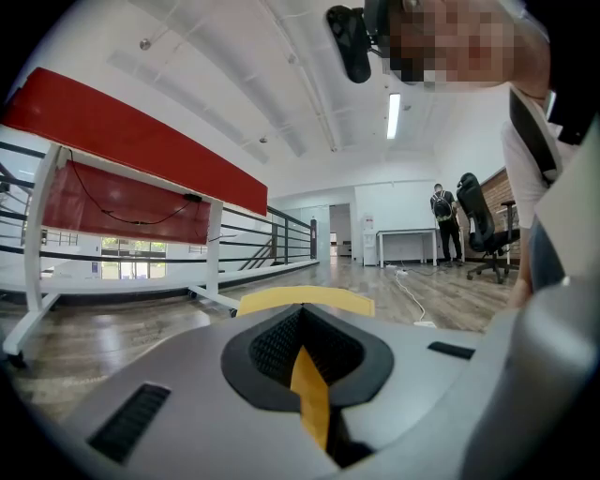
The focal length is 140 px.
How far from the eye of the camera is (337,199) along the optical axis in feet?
15.922

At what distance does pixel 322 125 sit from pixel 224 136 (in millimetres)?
2864

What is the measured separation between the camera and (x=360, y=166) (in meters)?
3.589

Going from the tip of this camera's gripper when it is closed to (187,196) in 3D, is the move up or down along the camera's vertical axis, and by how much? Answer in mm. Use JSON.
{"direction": "up", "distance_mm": 327}

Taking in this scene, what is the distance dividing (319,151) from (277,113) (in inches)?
71.12

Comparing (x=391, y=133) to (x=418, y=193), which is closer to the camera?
(x=391, y=133)

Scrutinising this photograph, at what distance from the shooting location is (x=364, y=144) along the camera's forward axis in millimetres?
3650

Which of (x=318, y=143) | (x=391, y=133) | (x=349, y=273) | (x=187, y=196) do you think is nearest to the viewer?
(x=187, y=196)

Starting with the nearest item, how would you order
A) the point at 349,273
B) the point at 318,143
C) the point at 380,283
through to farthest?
the point at 380,283, the point at 349,273, the point at 318,143

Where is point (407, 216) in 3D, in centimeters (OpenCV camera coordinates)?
(257.3, -46.5, 292.0)

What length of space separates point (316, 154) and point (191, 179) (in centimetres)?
459.5

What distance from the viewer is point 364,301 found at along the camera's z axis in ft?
0.512

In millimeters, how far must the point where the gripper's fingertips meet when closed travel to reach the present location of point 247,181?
736

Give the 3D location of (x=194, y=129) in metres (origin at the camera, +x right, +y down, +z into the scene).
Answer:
(-2.948, -2.955, 2.853)

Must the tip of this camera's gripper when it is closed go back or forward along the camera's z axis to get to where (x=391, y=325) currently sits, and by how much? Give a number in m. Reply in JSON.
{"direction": "back", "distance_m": 0.050}

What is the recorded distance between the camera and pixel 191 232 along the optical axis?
82.5cm

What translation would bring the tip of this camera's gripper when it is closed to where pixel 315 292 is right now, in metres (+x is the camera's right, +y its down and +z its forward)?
(0.014, 0.029, 0.084)

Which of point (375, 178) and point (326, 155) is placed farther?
point (326, 155)

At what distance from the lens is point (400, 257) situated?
9.544 ft

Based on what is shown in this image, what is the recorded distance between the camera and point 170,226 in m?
0.715

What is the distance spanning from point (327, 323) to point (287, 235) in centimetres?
246.3

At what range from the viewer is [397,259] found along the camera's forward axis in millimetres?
2933

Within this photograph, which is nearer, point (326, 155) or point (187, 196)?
point (187, 196)

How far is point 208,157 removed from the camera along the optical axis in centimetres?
47.3

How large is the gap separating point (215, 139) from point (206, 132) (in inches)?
13.32

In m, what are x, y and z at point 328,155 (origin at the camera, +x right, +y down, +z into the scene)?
(0.886, -2.510, 4.038)

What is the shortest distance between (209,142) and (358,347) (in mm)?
5200
